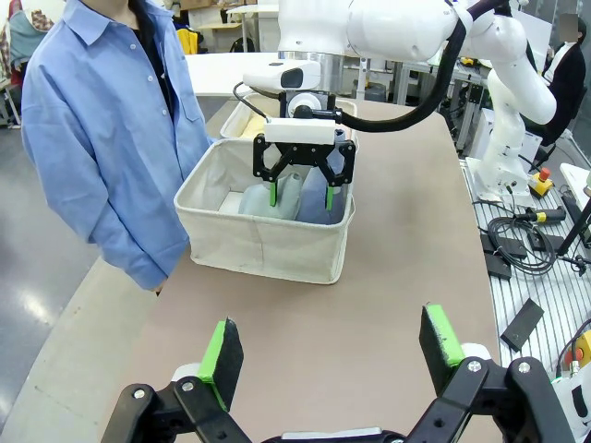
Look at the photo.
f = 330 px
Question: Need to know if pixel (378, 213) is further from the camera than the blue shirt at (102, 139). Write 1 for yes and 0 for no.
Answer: 1

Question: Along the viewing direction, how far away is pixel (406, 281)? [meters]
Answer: 0.577

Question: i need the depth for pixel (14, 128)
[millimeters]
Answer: 3256

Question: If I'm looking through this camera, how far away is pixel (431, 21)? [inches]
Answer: 13.7

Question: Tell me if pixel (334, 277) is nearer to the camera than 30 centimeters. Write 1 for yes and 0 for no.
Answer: 0

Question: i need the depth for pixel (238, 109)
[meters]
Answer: 0.768

